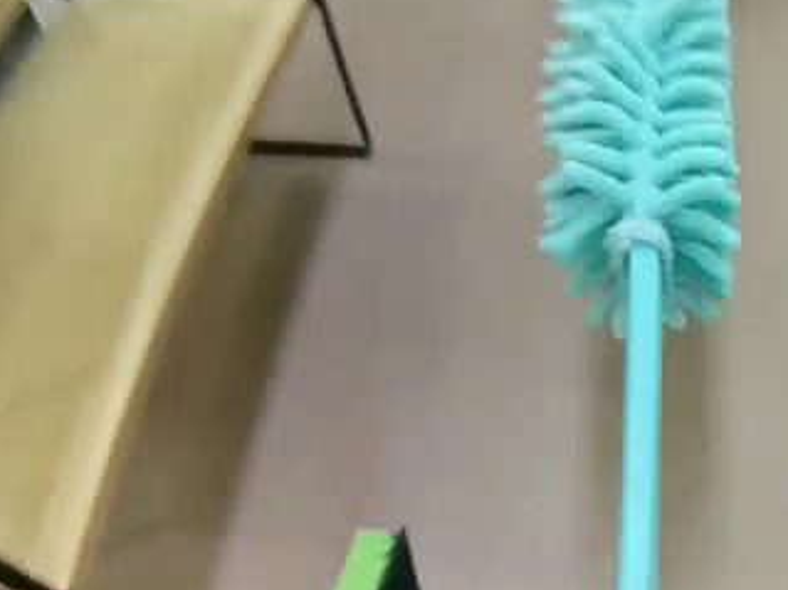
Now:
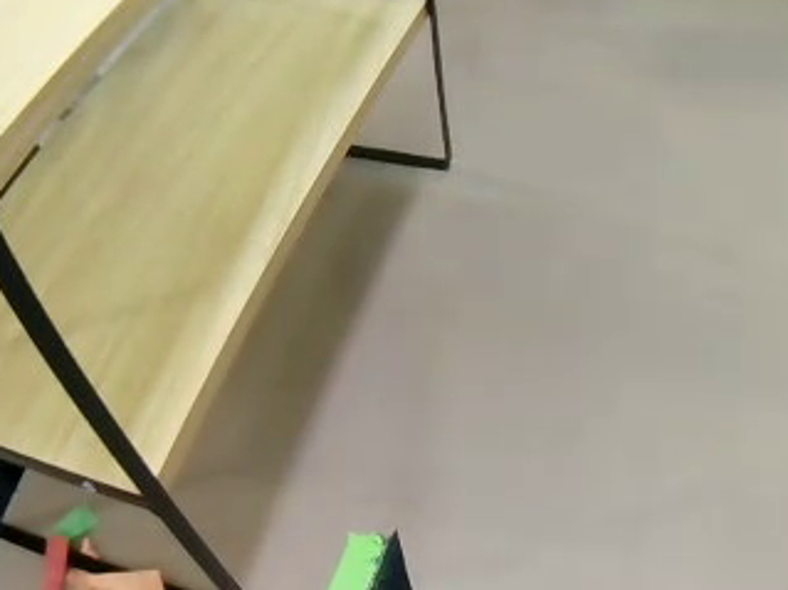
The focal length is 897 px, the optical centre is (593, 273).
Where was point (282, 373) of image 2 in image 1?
[213, 410]
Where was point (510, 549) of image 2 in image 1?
[459, 586]
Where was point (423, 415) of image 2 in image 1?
[359, 445]
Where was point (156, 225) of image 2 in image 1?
[41, 300]
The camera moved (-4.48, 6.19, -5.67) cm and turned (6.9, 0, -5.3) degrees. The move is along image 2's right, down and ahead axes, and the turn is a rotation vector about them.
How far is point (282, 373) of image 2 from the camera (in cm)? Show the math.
Same point in image 1: (213, 410)
Lens distortion: too large to triangulate
Depth by eye ≈ 58.7 cm
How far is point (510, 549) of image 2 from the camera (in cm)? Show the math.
Same point in image 1: (459, 586)
Lens distortion: too large to triangulate
Depth by eye ≈ 51.3 cm
